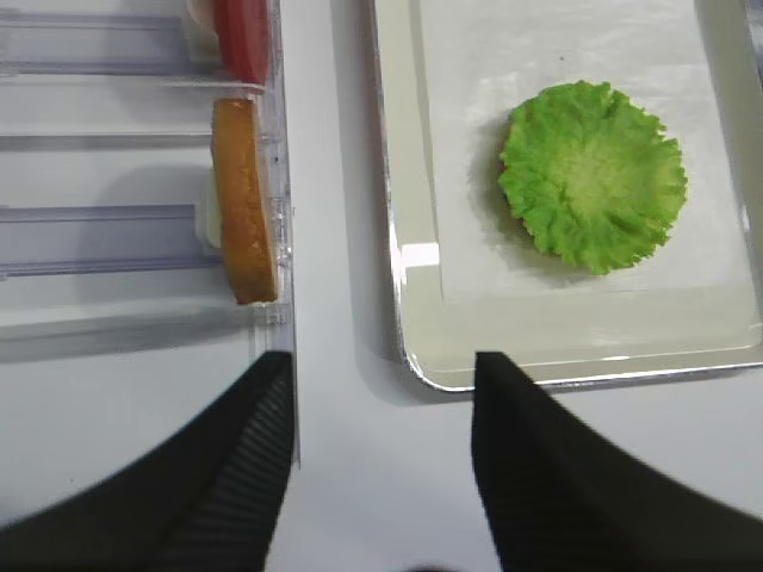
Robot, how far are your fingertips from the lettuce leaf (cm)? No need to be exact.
27 cm away.

